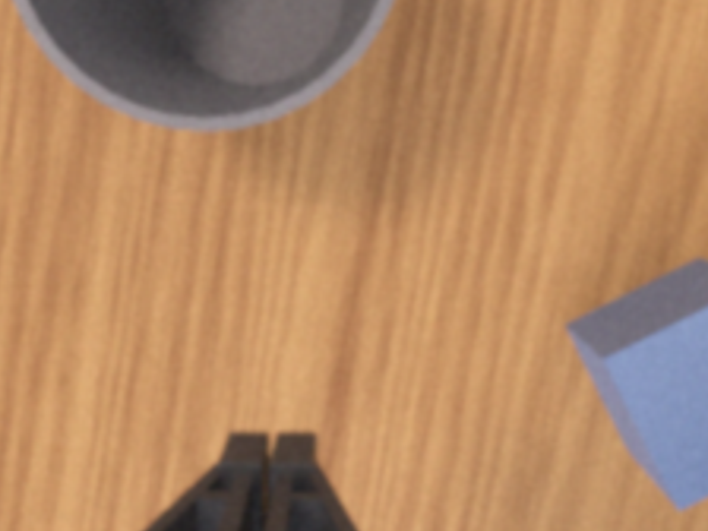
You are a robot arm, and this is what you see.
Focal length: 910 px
which is deeper the block at 703,377 or pixel 105,311
=> pixel 105,311
The block at 703,377 is how far from pixel 153,197 in cm? Leave out the unit.
=> 18.3
What is the direct line distance between pixel 301,409 and pixel 105,311 in cm? Leave out the unit.
=> 7.6
So how far away from us is pixel 301,409 in this picture in cm? Leave out the unit.
=> 31.6
Depth to pixel 608,336, please. Answer in cm. Leave out the unit.
=> 27.8
Find the distance between pixel 608,336 and pixel 14,263. Answer in cm. Leave out the unit.
=> 19.8
How far away from the viewer does pixel 557,178 sit in cm? Leave out the unit.
=> 30.5
